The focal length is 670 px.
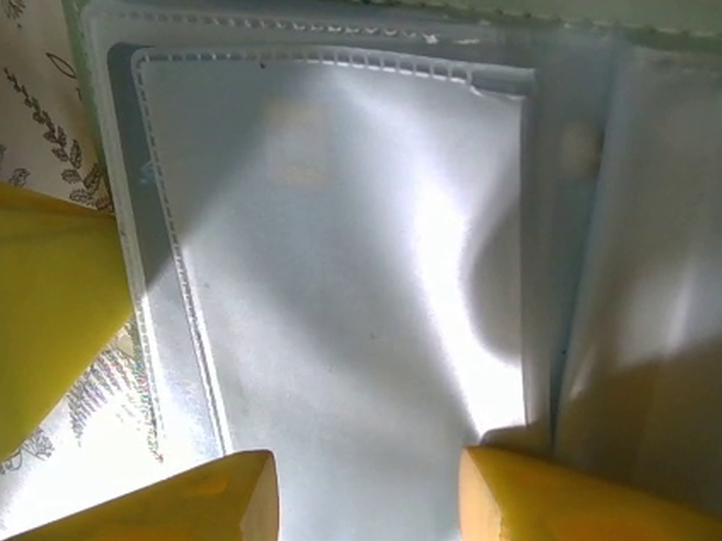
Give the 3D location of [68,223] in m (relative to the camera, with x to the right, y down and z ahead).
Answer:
(-0.048, -0.008, 0.109)

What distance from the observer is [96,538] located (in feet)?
0.23

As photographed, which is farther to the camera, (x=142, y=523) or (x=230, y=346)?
(x=230, y=346)

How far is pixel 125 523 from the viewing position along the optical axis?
0.238ft

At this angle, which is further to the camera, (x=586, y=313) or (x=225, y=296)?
(x=225, y=296)

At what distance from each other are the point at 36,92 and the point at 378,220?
7.9cm

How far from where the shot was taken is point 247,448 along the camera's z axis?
129mm

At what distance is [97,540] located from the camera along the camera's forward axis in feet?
0.23

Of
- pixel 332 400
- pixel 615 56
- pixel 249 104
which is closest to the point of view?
pixel 615 56

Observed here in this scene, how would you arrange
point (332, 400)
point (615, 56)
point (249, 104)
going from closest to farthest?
1. point (615, 56)
2. point (249, 104)
3. point (332, 400)

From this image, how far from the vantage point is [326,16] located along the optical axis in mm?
78

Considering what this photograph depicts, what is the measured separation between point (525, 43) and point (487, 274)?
28 mm

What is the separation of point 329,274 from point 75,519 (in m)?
0.04

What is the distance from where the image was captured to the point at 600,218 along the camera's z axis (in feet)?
0.23

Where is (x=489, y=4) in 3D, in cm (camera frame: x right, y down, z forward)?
(1.4, -2.9, 6.9)

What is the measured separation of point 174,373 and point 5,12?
0.07 m

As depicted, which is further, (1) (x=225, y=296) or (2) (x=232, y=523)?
(1) (x=225, y=296)

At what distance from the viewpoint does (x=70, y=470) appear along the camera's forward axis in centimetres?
19.7

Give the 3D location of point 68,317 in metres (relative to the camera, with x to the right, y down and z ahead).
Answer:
(-0.047, 0.007, 0.107)

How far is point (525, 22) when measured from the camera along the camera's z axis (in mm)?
67

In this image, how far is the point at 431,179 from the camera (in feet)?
0.26

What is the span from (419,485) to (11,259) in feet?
0.23

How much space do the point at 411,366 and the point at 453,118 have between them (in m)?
0.04
